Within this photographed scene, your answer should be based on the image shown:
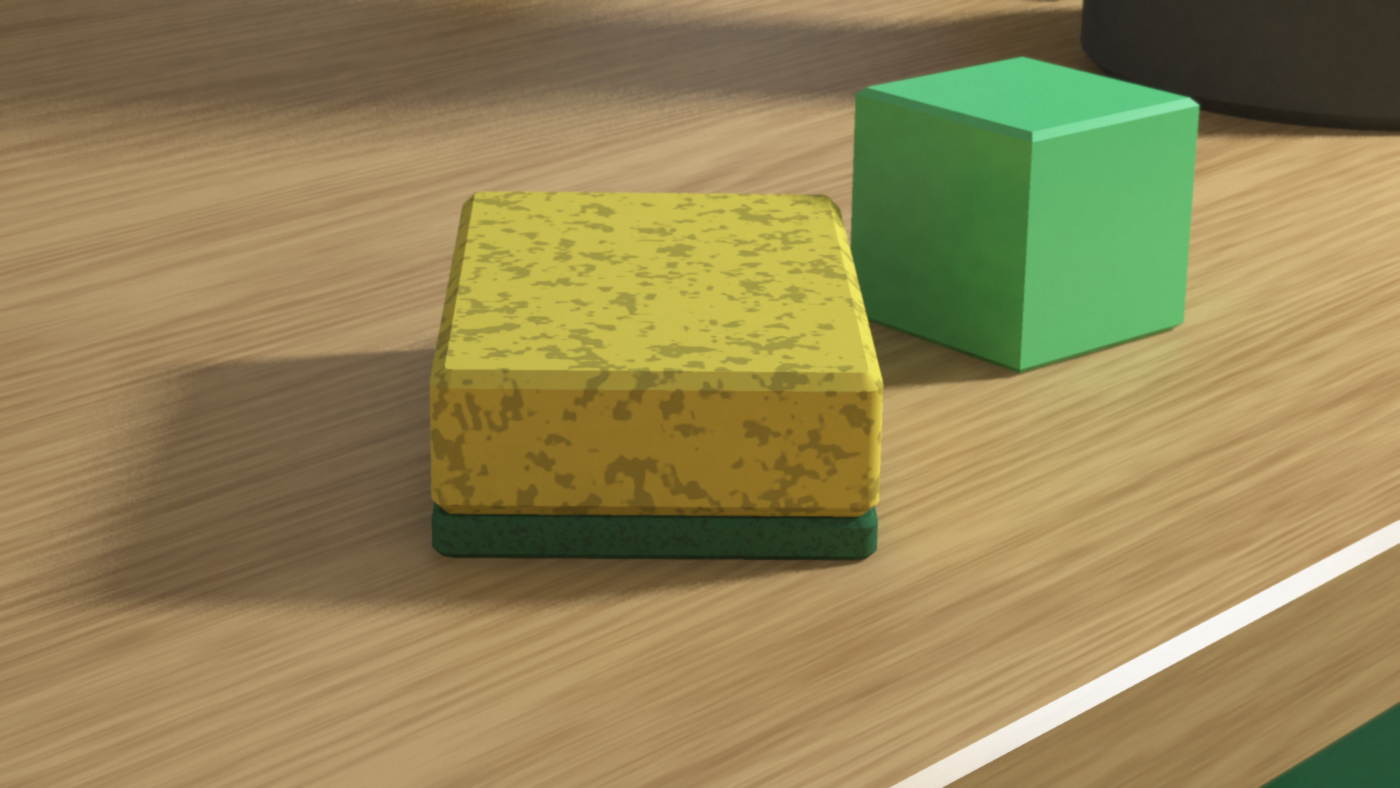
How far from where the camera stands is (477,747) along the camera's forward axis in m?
0.36

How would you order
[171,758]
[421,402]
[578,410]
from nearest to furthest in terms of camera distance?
[171,758] < [578,410] < [421,402]

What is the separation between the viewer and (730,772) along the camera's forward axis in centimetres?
35.2

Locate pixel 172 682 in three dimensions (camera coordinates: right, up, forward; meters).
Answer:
(-0.064, -0.035, 0.373)

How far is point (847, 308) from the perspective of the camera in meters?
0.43

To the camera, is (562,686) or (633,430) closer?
(562,686)

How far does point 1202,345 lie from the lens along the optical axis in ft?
1.66

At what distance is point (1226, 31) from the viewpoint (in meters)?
0.65

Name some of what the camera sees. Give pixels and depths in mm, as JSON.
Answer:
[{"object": "sponge", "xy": [654, 381], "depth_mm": 404}]

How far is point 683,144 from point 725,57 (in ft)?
0.27

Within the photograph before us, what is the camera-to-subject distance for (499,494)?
40.8 centimetres

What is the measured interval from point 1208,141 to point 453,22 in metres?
0.19

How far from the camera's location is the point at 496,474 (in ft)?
1.34

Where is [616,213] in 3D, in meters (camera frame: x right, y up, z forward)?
(-0.013, 0.028, 0.477)

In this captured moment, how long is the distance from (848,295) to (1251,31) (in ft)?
0.77

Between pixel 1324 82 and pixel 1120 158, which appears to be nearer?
pixel 1120 158

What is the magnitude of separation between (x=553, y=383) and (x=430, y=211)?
6.93 inches

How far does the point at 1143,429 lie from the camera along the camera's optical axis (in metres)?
0.47
